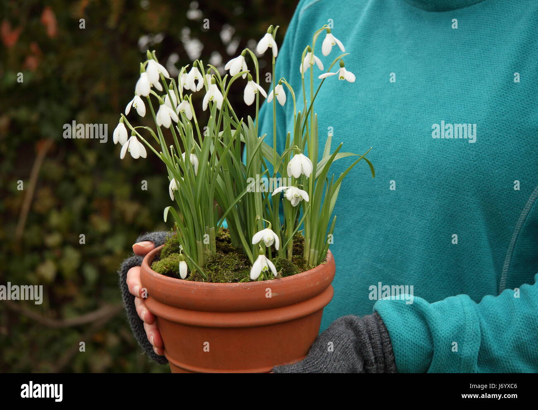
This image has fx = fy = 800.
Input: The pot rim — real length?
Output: Probably 0.158 meters.
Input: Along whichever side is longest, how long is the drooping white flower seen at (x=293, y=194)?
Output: My estimate is 0.030 meters.
